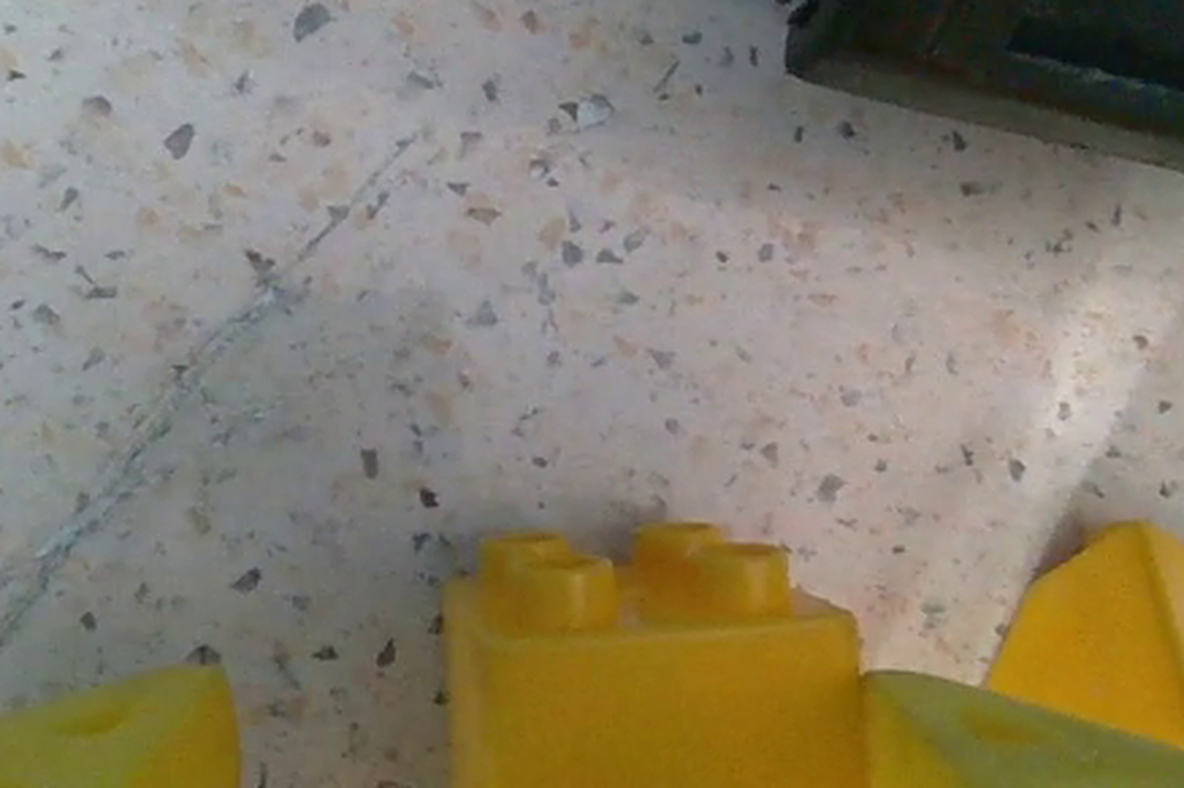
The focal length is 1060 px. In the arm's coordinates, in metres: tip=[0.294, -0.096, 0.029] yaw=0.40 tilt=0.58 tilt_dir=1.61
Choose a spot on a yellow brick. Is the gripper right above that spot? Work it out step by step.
Yellow brick: pixel (654, 773)
Where the gripper would land: (539, 724)
Gap right in the picture ≈ 0.006 m
Gap up in the picture ≈ -0.001 m
Picture right, in the arm's axes = (cos(yaw), sin(yaw)) = (cos(0.40), sin(0.40)) = (0.921, 0.389)
Picture up, in the arm's axes = (-sin(yaw), cos(yaw)) = (-0.389, 0.921)
Move = gap right × picture right + gap up × picture up = 0.006 × (0.921, 0.389) + (-0.001) × (-0.389, 0.921) = (0.006, 0.001) m
Target = tip + move = (0.294, -0.096) + (0.006, 0.001) = (0.300, -0.095) m
Length of the move = √(0.006² + 0.001²) = 0.006 m
Lined up (within 0.02 m)? 0.006 < 0.02, so yes
